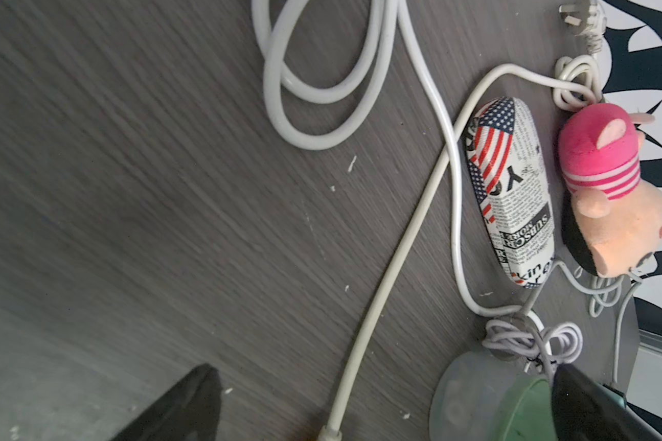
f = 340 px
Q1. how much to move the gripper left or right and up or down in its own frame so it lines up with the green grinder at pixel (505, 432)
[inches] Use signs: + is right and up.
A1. [3.1, -5.3]

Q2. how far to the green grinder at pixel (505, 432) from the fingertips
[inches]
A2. 6.7

